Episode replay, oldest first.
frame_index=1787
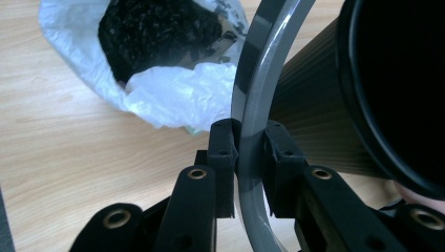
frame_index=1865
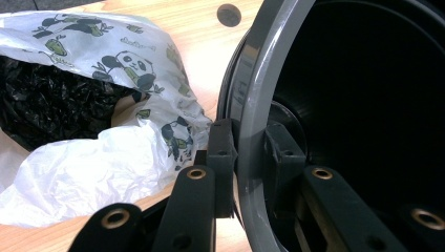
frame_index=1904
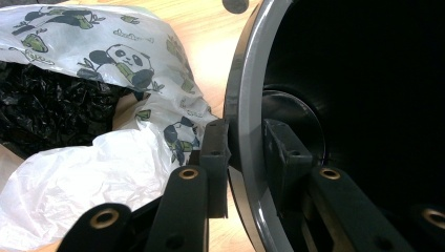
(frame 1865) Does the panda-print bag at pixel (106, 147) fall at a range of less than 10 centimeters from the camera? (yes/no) No
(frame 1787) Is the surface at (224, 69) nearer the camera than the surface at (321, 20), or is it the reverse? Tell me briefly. The surface at (224, 69), I think.
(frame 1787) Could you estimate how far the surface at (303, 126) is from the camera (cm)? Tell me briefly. Close to 29.4 centimeters.
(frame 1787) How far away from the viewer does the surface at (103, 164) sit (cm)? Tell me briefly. It's roughly 36.8 centimeters from the lens.
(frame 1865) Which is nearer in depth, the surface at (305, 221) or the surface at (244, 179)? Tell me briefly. The closer one is the surface at (305, 221).
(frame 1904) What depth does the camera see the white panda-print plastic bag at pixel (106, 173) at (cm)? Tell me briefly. I'd say 20.1 centimeters.
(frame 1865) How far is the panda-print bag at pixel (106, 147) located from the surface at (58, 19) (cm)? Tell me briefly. My estimate is 15.3 centimeters.
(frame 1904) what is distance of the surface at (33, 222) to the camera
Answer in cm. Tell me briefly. That's 17.7 centimeters.
